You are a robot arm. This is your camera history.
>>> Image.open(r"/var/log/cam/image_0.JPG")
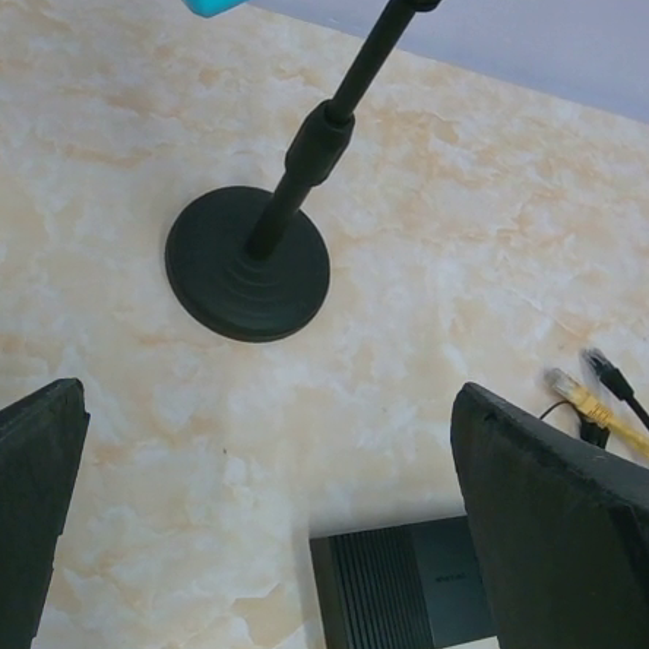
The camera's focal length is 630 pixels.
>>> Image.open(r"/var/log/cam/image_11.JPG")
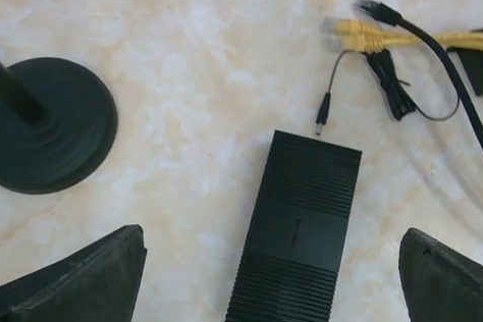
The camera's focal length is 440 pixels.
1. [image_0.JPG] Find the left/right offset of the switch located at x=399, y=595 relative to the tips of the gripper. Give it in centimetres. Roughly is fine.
7 centimeters right
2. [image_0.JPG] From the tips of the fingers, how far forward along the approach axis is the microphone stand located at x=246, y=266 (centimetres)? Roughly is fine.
20 centimeters
